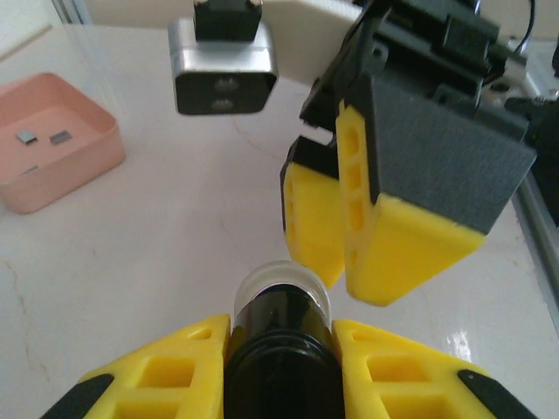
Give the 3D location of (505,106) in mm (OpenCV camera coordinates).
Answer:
(282, -128, 426)

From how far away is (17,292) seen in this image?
268 mm

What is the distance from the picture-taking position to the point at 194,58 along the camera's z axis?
0.12 m

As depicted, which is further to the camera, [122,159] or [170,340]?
[122,159]

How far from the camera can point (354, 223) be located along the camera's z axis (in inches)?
4.24

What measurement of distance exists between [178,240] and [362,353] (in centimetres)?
25.2

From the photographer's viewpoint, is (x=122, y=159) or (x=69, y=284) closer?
(x=69, y=284)

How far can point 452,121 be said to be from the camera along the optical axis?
0.322ft

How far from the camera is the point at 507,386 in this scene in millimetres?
220

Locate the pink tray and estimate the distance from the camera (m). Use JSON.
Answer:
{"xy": [87, 170], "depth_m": 0.340}

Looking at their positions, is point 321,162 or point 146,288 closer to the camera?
point 321,162

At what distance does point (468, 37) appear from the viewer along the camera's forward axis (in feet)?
0.35

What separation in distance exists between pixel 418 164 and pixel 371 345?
0.162 feet

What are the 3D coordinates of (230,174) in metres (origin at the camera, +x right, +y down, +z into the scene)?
(-0.051, -0.036, 0.355)

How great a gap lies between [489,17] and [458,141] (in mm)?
613

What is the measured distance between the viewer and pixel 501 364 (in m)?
0.23

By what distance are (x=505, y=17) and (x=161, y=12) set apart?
59.9 centimetres

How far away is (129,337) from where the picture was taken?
0.801ft
